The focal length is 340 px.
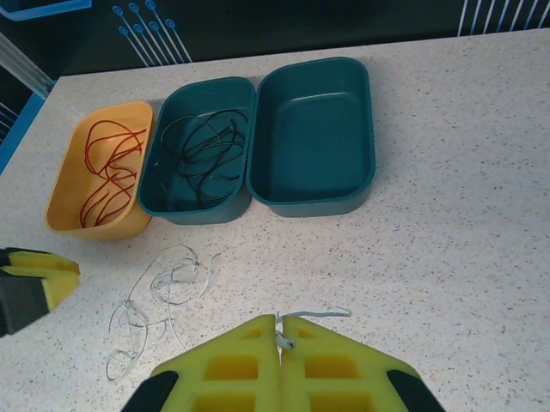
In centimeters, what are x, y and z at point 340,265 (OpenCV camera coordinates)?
(8.1, 7.1, 42.4)

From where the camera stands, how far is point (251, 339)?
0.077m

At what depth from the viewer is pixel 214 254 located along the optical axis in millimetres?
479

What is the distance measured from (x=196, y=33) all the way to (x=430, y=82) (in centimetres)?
43.1

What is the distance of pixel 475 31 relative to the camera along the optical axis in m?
0.534

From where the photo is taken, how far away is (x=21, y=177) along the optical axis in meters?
0.678

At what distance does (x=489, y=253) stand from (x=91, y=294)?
0.544 m

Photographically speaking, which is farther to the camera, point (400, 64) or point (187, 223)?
point (400, 64)

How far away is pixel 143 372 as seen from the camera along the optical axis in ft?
1.409

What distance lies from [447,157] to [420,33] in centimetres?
24.7

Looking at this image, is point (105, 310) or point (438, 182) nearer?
point (438, 182)

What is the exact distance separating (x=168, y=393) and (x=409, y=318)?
372 millimetres

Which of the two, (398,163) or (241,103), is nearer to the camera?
(398,163)

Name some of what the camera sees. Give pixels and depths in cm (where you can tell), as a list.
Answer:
- thin white cable (168, 279)
- orange tray (64, 210): 54.5 cm
- red cable (107, 167)
- black cable (202, 146)

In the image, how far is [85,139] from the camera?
601 mm

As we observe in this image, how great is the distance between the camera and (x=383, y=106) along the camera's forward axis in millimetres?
515

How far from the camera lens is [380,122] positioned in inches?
19.83

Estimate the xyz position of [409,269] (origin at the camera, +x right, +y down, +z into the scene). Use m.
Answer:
(0.159, 0.071, 0.399)
